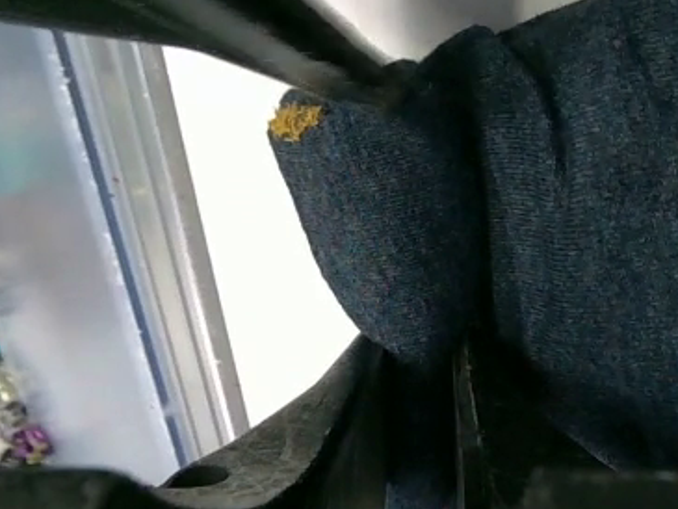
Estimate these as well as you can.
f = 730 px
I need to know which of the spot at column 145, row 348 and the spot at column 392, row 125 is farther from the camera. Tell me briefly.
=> The spot at column 145, row 348 is further.
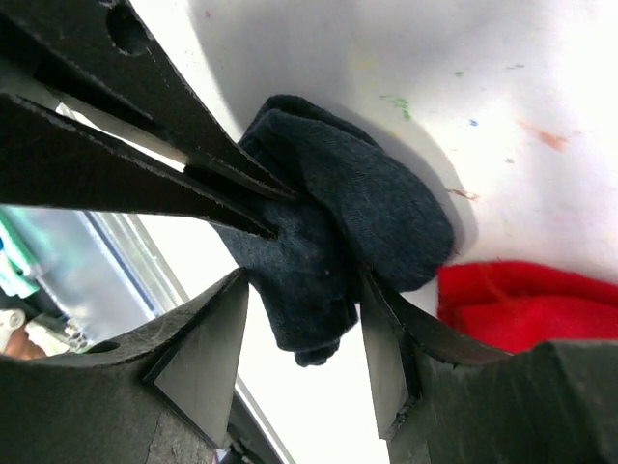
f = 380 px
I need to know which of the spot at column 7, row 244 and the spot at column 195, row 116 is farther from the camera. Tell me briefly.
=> The spot at column 7, row 244 is further.
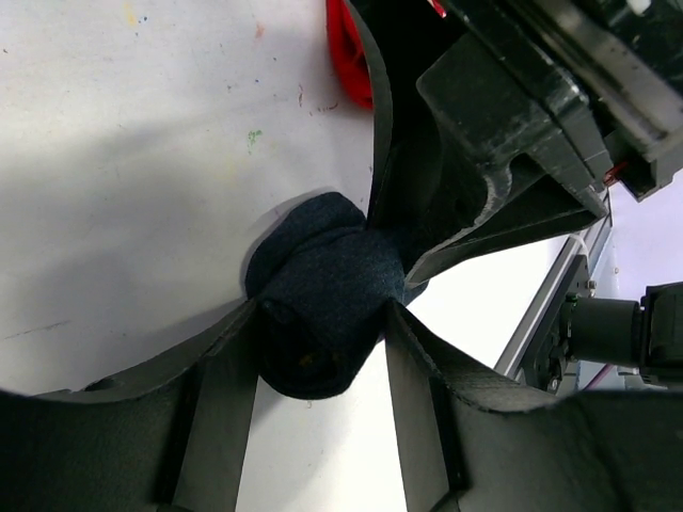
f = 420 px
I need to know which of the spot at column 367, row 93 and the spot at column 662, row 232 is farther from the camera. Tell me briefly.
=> The spot at column 662, row 232 is further.
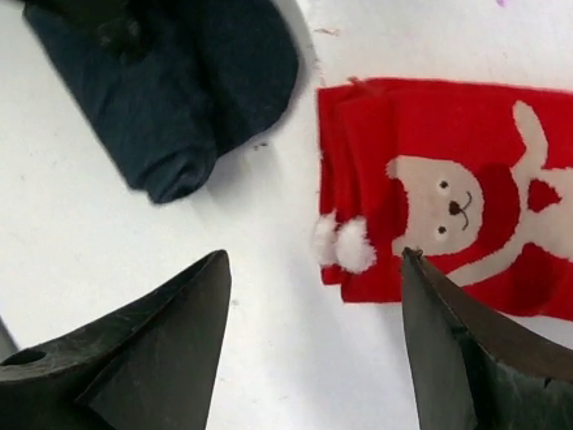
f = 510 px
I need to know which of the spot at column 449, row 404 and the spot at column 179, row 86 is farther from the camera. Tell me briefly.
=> The spot at column 179, row 86 is further.
